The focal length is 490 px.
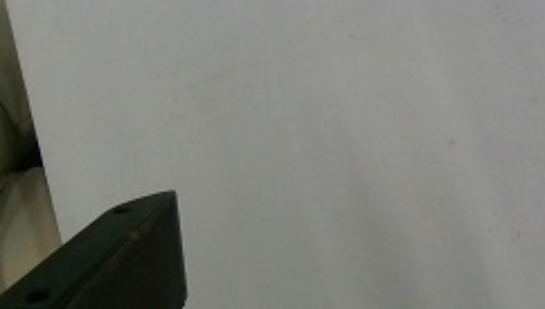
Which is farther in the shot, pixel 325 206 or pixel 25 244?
pixel 25 244

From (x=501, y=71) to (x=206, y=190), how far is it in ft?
0.416

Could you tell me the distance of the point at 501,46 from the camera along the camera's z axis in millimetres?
184

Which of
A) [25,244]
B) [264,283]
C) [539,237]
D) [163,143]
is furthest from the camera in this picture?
[25,244]

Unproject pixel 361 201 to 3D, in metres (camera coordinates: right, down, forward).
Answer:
(0.035, 0.018, 0.187)

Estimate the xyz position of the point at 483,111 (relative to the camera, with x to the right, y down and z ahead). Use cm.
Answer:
(8.2, -1.7, 18.1)

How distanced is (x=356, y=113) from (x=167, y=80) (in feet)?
0.270

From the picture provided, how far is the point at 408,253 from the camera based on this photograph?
0.588 ft

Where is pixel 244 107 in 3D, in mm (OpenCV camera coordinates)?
(-11, -19, 207)

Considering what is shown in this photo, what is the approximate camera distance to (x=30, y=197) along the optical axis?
39.5 cm

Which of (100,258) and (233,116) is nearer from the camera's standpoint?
(100,258)

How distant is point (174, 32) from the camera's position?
22.2 centimetres

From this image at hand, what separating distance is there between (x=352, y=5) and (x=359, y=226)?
0.091 meters

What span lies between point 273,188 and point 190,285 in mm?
51

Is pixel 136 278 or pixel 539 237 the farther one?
pixel 539 237

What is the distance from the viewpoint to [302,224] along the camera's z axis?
7.56 inches

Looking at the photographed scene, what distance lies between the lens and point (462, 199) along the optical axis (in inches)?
6.99

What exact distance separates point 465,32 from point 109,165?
15.7 centimetres

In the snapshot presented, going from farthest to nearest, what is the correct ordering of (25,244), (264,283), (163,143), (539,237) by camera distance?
(25,244), (163,143), (264,283), (539,237)

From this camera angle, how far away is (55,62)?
0.775 ft

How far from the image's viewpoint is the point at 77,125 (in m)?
0.227

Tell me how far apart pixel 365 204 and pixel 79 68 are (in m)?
0.139

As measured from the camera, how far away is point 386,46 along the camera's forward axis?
196 mm
